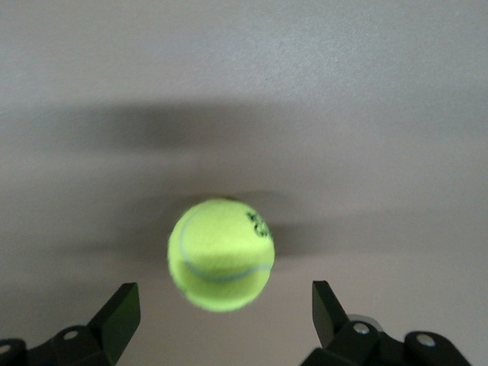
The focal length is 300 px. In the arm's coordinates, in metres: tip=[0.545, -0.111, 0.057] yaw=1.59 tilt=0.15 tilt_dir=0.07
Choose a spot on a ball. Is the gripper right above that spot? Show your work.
Ball: pixel (221, 247)
Going straight down, the gripper lands at: (227, 280)
Error right in the image ~ -0.003 m
Error up in the image ~ 0.020 m
Image right, in the arm's axes = (cos(yaw), sin(yaw)) = (cos(1.59), sin(1.59)) = (-0.019, 1.000)
Image up, in the arm's axes = (-sin(yaw), cos(yaw)) = (-1.000, -0.019)
Move = error right * image right + error up * image up = -0.003 * (-0.019, 1.000) + 0.020 * (-1.000, -0.019) = (-0.020, -0.003) m
Target = tip + move = (0.545, -0.111) + (-0.020, -0.003) = (0.525, -0.114) m
Distance to move = sqrt((-0.020)**2 + (-0.003)**2) = 0.02022 m
Lined up (within 0.02 m)? 0.02022 >= 0.02, so no
